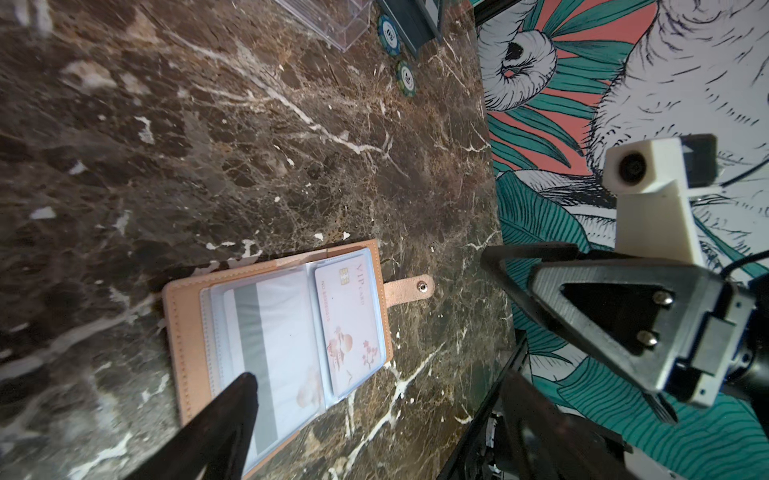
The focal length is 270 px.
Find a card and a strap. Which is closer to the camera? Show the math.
Card: at (343, 279), depth ≈ 20.5 cm
Strap: at (412, 289), depth ≈ 26.6 cm
Comparison: 20.5 < 26.6
Closer: card
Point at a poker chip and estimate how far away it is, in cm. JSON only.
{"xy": [404, 74], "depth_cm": 32.7}
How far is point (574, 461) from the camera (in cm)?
6.0
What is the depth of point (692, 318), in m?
0.136
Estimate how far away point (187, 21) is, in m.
0.151
